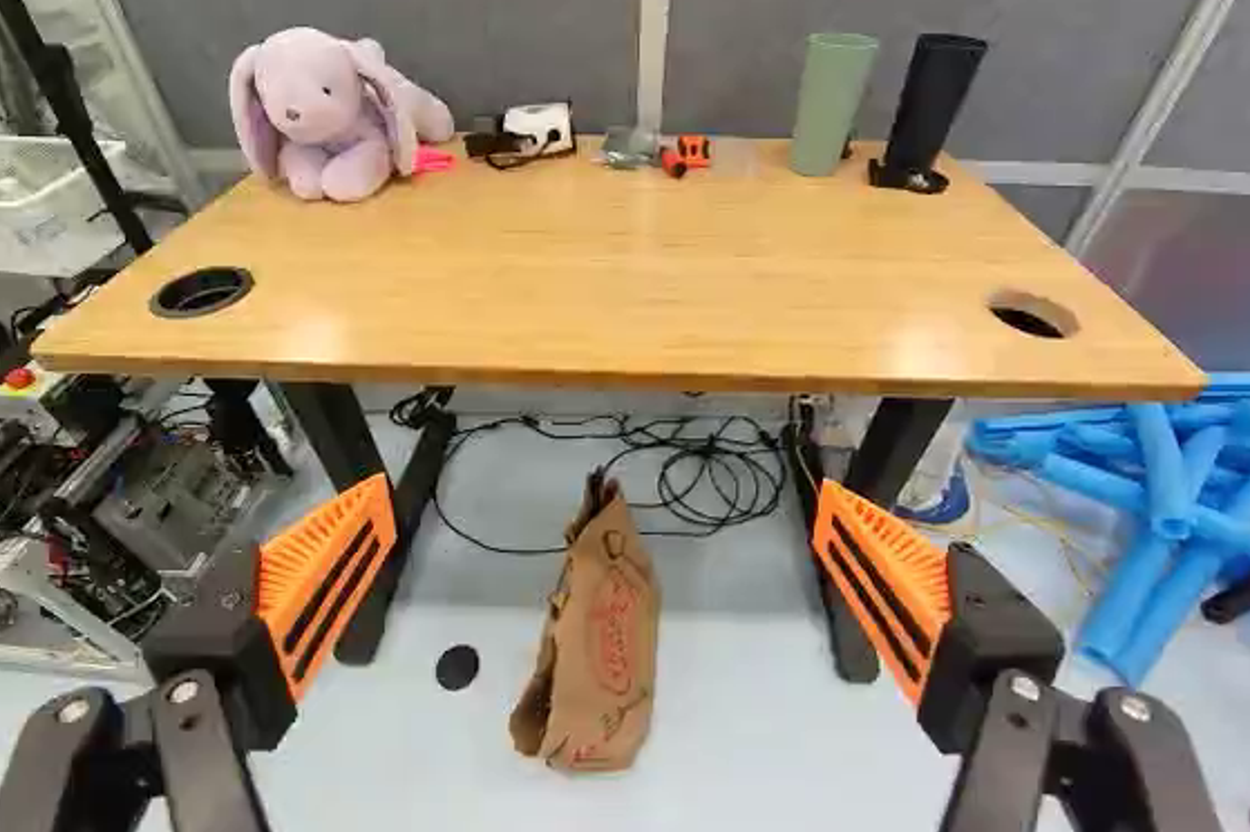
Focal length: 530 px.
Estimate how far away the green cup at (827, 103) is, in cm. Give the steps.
Actual span ≈ 7.6 cm
Edges: (799, 99), (857, 108)
Apparent span = √((857 − 799)² + (108 − 99)²) = 59 px
Depth = focal length × actual span ÷ apparent span = 530 × 7.6 ÷ 59 = 68.3 cm
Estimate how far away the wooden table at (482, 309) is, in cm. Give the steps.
Actual span ≈ 105.9 cm
Edges: (92, 295), (1158, 334)
Apparent span = √((1158 − 92)² + (334 − 295)²) = 1067 px
Depth = focal length × actual span ÷ apparent span = 530 × 105.9 ÷ 1067 = 52.6 cm
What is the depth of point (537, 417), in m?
1.400
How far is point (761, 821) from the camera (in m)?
0.783
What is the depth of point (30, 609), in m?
0.964
